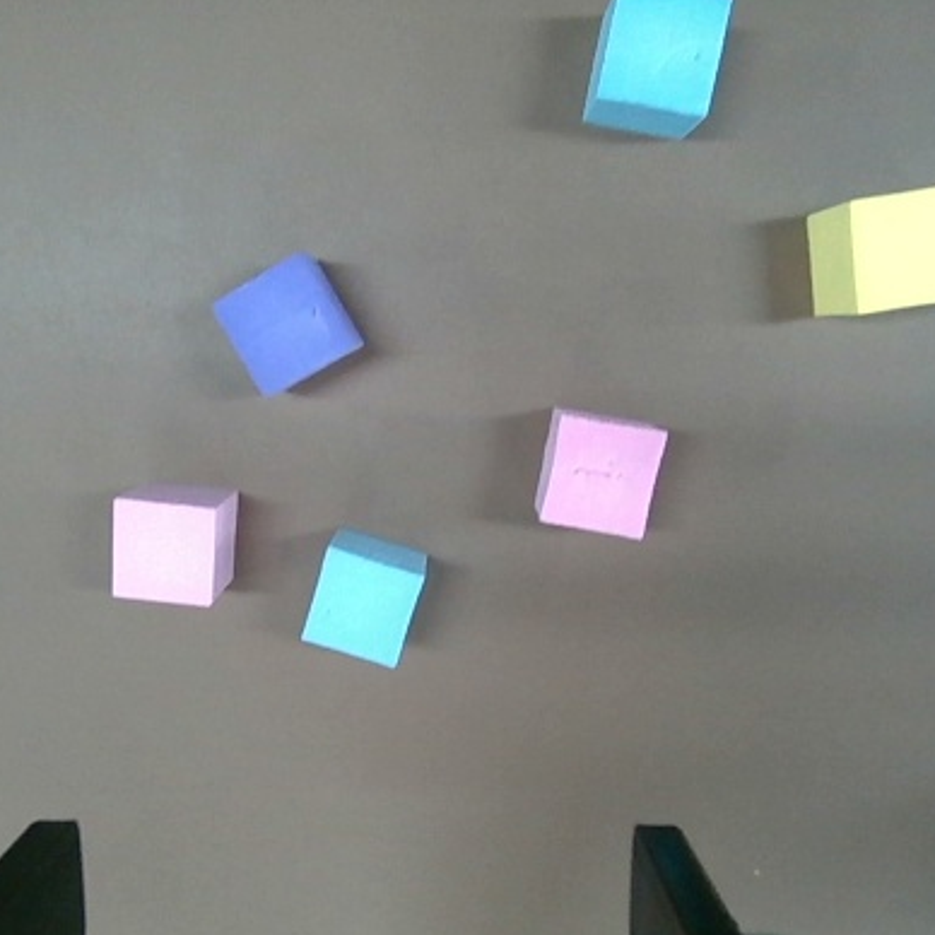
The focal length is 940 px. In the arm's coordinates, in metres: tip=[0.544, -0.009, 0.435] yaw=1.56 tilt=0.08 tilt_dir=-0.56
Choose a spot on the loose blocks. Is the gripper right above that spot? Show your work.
Loose blocks: at (601, 471)
Spot straight below the gripper: (428, 513)
Gap right in the picture ≈ 0.100 m
Gap up in the picture ≈ 0.032 m
Picture right, in the arm's axes = (cos(yaw), sin(yaw)) = (cos(1.56), sin(1.56)) = (0.011, 1.000)
Picture up, in the arm's axes = (-sin(yaw), cos(yaw)) = (-1.000, 0.011)
Move = gap right · picture right + gap up · picture up = 0.100 · (0.011, 1.000) + 0.032 · (-1.000, 0.011) = (-0.031, 0.100) m
Target = tip + move = (0.544, -0.009) + (-0.031, 0.100) = (0.513, 0.091) m
Length of the move = √((-0.031)² + 0.100²) = 0.105 m
Lined up (within 0.02 m)? 0.105 ≥ 0.02, so no
